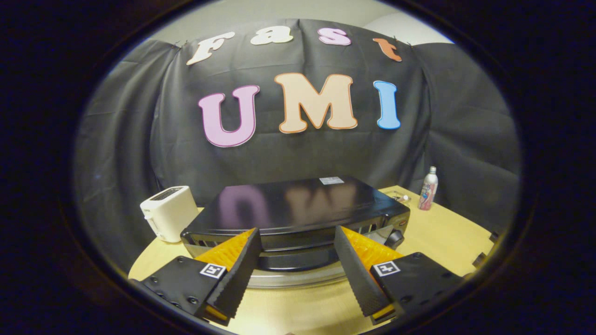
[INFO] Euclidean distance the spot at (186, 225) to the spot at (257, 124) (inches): 20.6
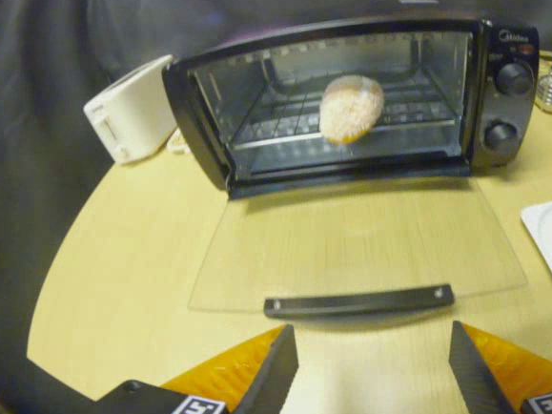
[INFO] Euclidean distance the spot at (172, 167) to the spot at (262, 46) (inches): 13.1
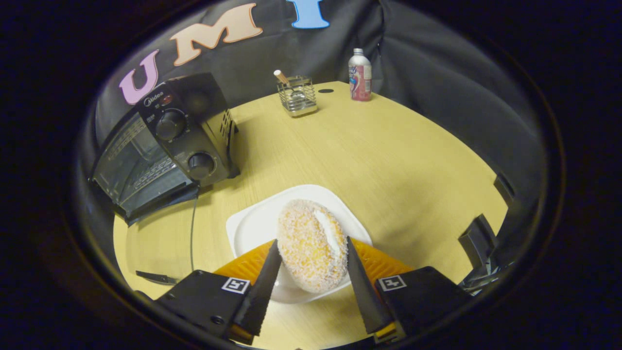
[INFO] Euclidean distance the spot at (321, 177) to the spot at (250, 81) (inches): 22.5
